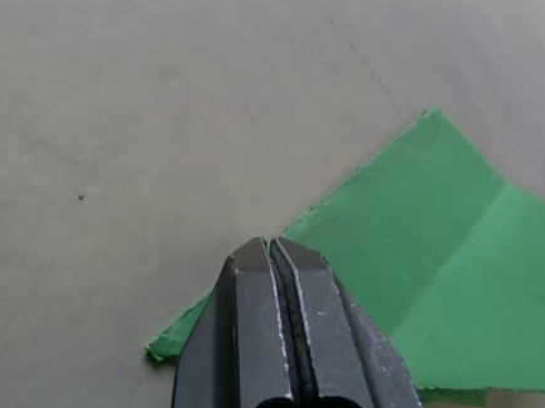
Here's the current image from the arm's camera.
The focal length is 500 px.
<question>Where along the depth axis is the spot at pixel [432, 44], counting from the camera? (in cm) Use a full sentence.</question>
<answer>Measured from the camera, the spot at pixel [432, 44] is 20.6cm away.</answer>
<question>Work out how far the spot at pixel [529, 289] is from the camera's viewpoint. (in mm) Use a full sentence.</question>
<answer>The distance between the lens and the spot at pixel [529, 289] is 147mm.</answer>
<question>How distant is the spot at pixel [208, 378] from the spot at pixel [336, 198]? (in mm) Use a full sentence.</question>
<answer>The Euclidean distance from the spot at pixel [336, 198] to the spot at pixel [208, 378] measures 70mm.</answer>
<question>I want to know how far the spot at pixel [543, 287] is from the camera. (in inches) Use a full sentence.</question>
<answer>The spot at pixel [543, 287] lies at roughly 5.9in from the camera.</answer>
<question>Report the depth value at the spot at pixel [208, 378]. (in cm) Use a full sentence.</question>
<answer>The camera is separated from the spot at pixel [208, 378] by 6.5cm.</answer>
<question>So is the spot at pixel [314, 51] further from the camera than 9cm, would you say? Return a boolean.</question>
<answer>True</answer>
